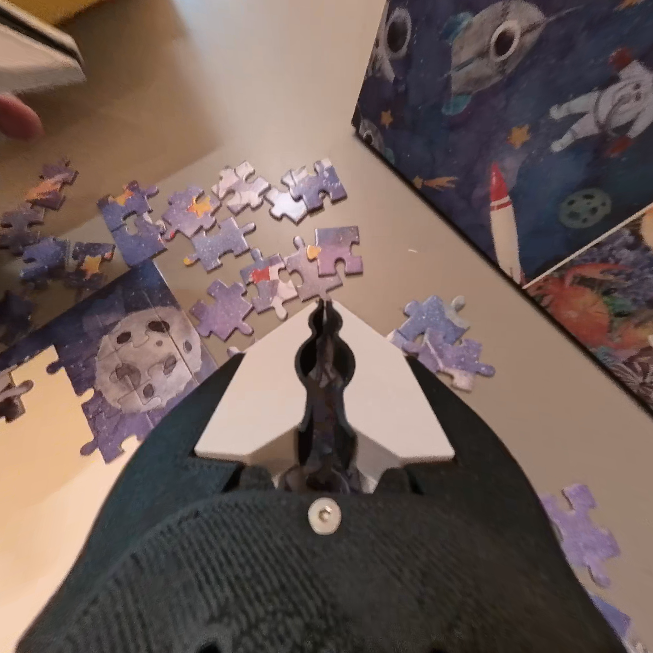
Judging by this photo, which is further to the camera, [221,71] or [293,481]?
[221,71]

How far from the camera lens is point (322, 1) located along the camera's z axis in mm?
212

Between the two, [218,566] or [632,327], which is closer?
[218,566]

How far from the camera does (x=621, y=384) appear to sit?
14.3cm

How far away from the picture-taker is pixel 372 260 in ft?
0.551

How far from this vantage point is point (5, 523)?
0.484 feet

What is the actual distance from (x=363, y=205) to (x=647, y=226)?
0.129 meters

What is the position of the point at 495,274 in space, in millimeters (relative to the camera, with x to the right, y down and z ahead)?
(99, -31, 161)

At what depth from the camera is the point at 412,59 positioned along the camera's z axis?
0.138m

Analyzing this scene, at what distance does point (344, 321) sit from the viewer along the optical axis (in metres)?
0.113

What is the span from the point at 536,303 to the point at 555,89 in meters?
0.098

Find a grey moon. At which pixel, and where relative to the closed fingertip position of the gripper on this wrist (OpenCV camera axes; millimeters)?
[141,360], offset (-110, 35, 10)

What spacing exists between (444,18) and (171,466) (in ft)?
0.650

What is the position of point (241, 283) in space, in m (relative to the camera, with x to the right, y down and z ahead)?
(-0.053, -0.027, 0.170)

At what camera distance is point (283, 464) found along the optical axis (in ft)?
0.232

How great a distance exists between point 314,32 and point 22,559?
380mm

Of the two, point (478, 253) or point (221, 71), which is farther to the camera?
point (221, 71)

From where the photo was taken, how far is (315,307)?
12.4 centimetres
